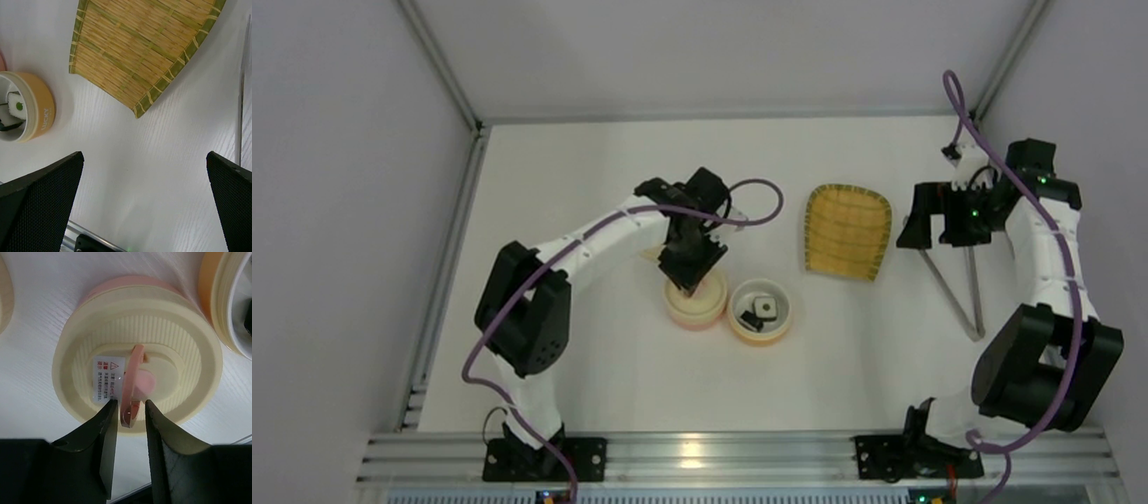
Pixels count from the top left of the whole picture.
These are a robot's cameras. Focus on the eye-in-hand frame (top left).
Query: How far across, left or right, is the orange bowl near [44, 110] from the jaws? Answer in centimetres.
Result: 16.2 left
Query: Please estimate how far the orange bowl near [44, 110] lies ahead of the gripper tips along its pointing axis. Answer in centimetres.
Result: 15.1
